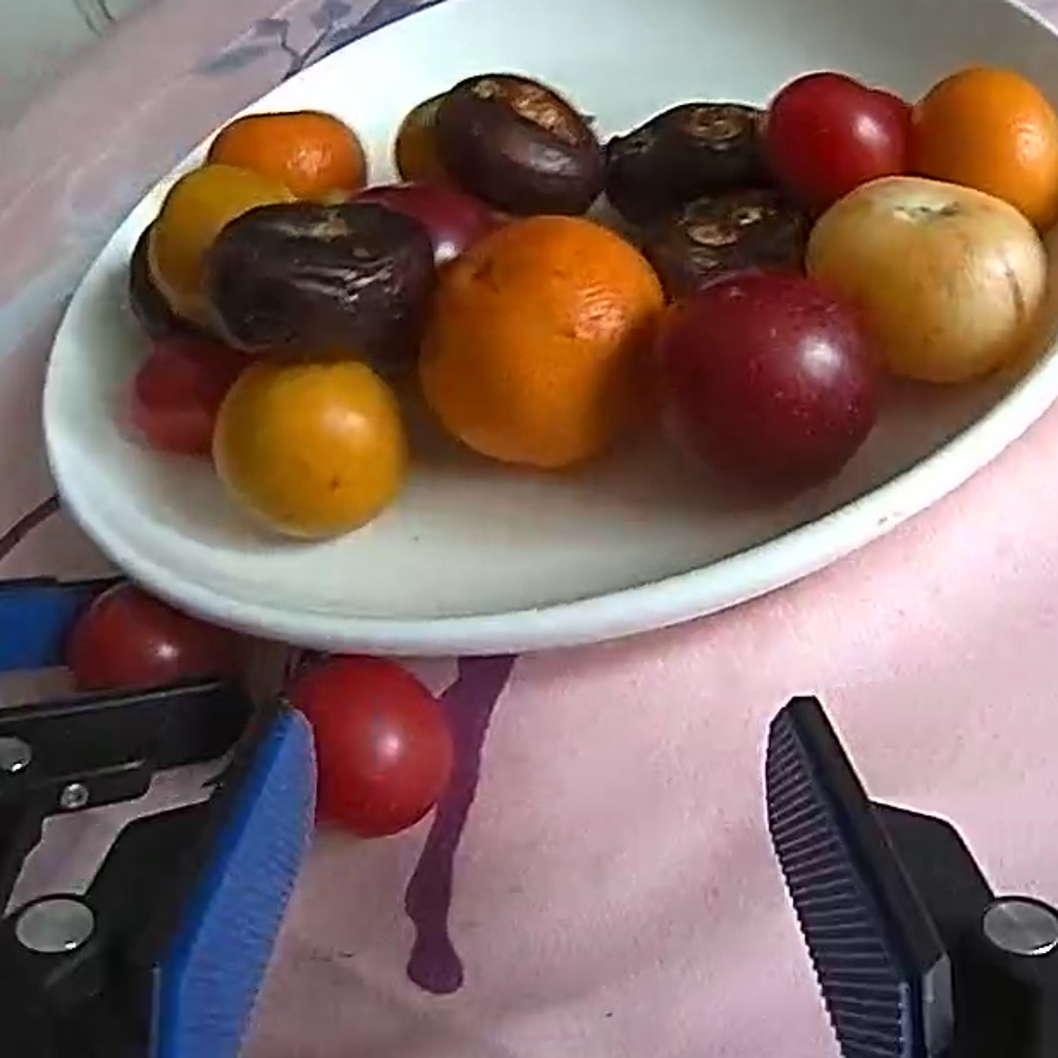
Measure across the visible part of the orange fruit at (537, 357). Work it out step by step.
True span: about 4.5 cm
Opposite edges: (522, 463), (558, 215)
Apparent span = sqrt((558 - 522)^2 + (463 - 215)^2) = 251 px
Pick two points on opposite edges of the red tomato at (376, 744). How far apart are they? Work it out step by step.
True span: about 2.8 cm
Opposite edges: (356, 656), (397, 830)
Apparent span = sqrt((397 - 356)^2 + (830 - 656)^2) = 179 px
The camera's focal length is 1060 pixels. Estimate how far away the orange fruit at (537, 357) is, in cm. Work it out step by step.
Distance from the camera = focal length * true span / apparent span = 1060 * 4.5 / 251 = 19.0 cm
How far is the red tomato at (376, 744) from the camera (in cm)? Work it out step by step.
Distance from the camera = focal length * true span / apparent span = 1060 * 2.8 / 179 = 16.6 cm
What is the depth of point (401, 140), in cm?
25.4
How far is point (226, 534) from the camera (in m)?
0.210
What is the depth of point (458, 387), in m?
0.186
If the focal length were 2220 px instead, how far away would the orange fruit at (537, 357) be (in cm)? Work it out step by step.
Distance from the camera = focal length * true span / apparent span = 2220 * 4.5 / 251 = 39.8 cm
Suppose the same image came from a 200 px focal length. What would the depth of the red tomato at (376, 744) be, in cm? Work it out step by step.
Distance from the camera = focal length * true span / apparent span = 200 * 2.8 / 179 = 3.1 cm
